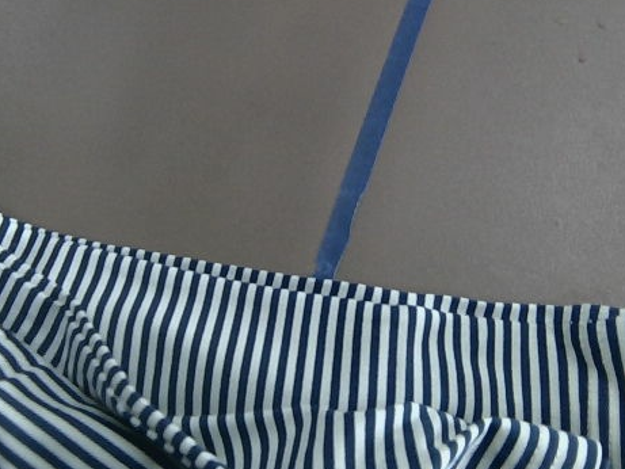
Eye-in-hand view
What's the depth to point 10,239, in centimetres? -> 24.1 centimetres
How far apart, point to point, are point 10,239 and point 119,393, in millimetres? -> 91 millimetres
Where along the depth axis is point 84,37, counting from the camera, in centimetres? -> 28.3 centimetres
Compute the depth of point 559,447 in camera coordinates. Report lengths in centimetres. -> 19.9 centimetres
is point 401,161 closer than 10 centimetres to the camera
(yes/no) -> No
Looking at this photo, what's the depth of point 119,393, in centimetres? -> 19.2 centimetres
